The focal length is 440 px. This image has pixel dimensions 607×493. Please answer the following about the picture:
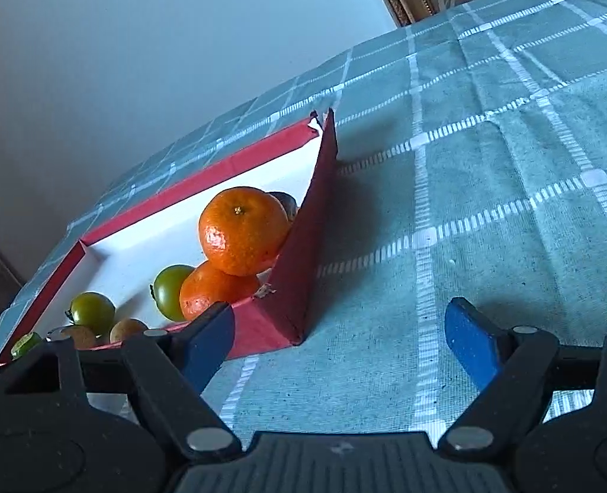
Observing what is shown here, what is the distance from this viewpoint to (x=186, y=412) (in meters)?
0.067

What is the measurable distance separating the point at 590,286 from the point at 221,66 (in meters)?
0.870

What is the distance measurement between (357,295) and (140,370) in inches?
5.48

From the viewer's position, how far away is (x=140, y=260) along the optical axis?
1.278 ft

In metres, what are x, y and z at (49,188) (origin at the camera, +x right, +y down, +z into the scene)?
(-0.657, -0.133, 1.001)

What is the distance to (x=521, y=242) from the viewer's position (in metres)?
0.171

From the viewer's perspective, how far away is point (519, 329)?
9.5 cm

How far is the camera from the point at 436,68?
0.376 metres

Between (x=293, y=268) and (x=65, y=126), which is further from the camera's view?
(x=65, y=126)

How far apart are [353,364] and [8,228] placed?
4.017 ft

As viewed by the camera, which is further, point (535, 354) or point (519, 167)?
point (519, 167)

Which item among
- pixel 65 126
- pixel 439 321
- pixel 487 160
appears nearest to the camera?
pixel 439 321

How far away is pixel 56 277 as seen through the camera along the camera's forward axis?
41.6 cm

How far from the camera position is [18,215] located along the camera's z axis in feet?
3.390

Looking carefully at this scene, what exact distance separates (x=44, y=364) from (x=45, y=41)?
3.389ft

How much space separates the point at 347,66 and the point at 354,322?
1.446 ft

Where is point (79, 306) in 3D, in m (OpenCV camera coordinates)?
(-0.169, 0.048, 0.303)

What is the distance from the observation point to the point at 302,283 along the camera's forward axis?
219mm

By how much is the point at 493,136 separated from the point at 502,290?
0.123 m

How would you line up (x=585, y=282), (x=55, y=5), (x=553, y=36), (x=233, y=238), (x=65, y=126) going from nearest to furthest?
(x=585, y=282) → (x=233, y=238) → (x=553, y=36) → (x=55, y=5) → (x=65, y=126)

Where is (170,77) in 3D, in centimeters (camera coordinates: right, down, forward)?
(-29.2, -35.5, 87.2)

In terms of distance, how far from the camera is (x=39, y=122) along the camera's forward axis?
2.993 ft

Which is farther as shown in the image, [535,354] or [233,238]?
[233,238]
